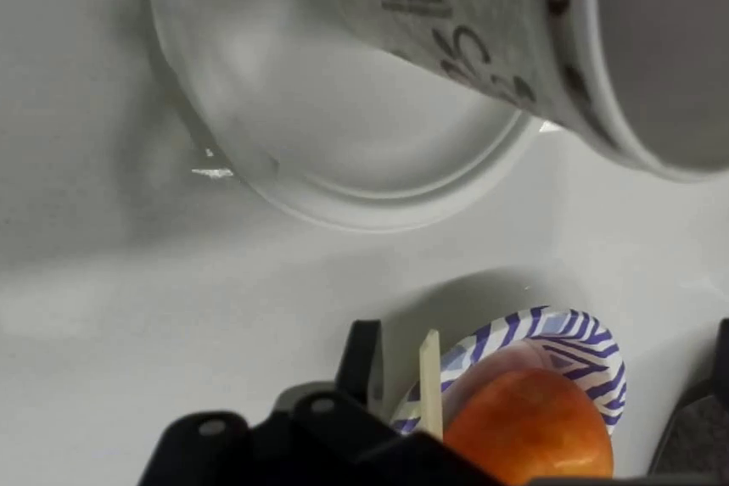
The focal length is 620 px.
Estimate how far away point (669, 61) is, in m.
0.154
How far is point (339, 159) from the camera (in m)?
0.207
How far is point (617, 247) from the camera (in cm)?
31.6
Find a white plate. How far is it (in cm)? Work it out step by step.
Position in the image: (367, 144)
Opposite edges: (246, 180), (350, 35)
Span in the image = √((350 - 246)² + (180 - 35)²) = 178 px
True span ≈ 5.7 cm
Depth = focal length · true span / span in the image = 620 · 5.7 / 178 = 19.9 cm
